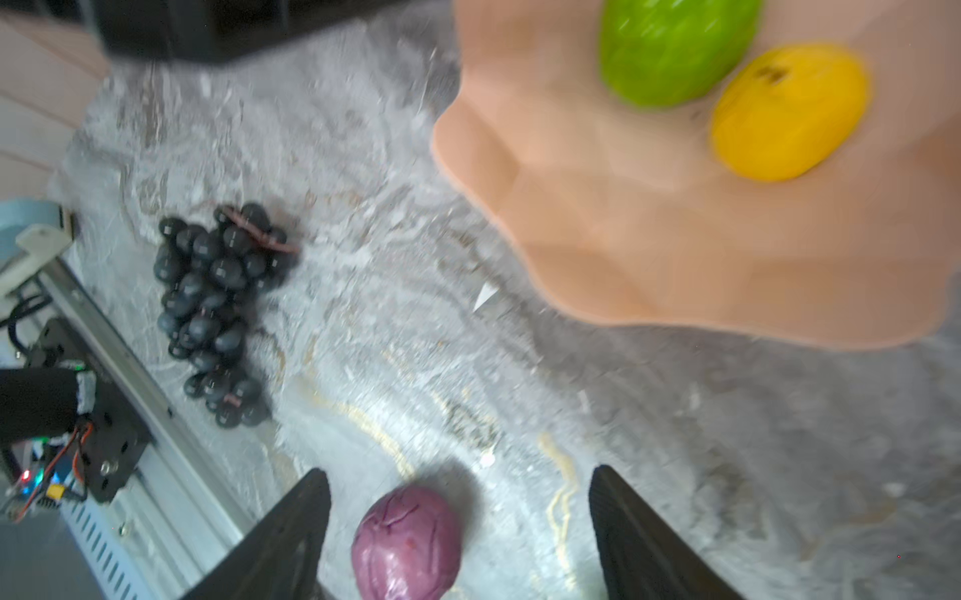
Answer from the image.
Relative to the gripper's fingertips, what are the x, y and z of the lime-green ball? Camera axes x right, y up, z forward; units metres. (0.097, 0.155, 0.056)
